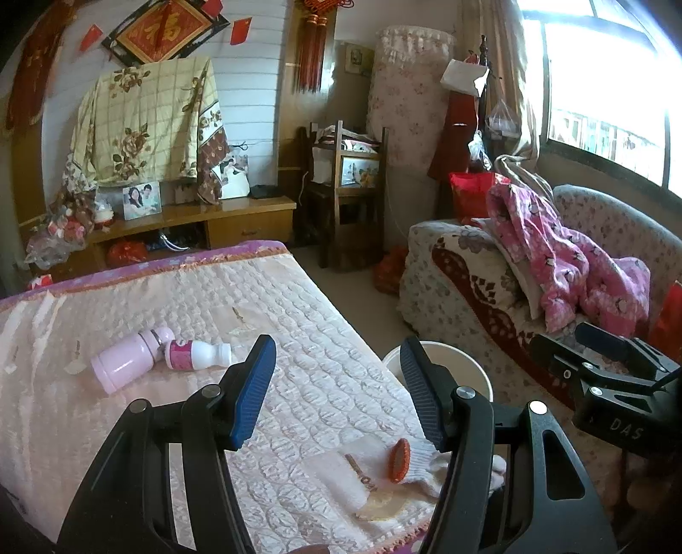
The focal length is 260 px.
pink label in frame ... Yes.
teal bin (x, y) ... Not visible.
larger pale pink bottle in frame ... Yes.
the spot at pixel (x=469, y=406) z distance from camera (millimetres) ... 69
orange cuff position in the image ... (x=415, y=462)
